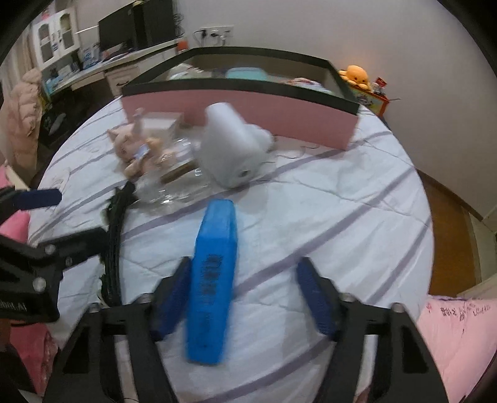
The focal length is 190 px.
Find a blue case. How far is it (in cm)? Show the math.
Pixel: (215, 273)
Edge pixels: (190, 279), (233, 284)
Span in the image = sqrt((233 - 190)**2 + (284 - 279)**2) = 43 px
True span ~ 2.3 cm
Distance from the camera = focal length * true span / span in the image = 190 * 2.3 / 43 = 10.2 cm
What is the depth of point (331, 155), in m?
0.174
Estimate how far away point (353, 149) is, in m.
0.182
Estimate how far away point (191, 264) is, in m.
0.103
